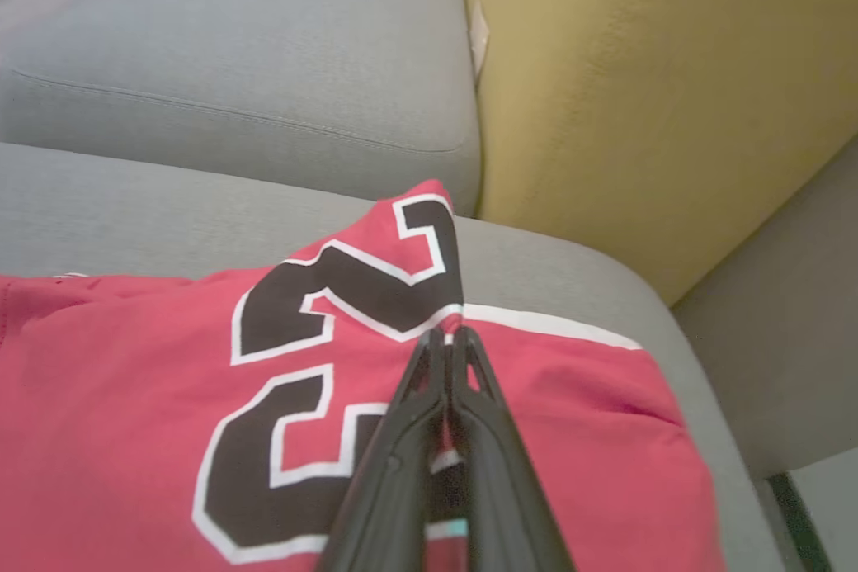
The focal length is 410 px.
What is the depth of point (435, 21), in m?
0.749
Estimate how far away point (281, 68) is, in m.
0.477
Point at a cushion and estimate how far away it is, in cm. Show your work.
Position in the image: (290, 82)
Endpoints: (32, 28), (473, 99)
Apparent size = sqrt((473 - 32)^2 + (99 - 28)^2) = 447 px
Actual size: about 54.2 cm
Distance = focal length * actual size / apparent size = 410 * 54.2 / 447 = 49.7 cm
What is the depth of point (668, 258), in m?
0.482
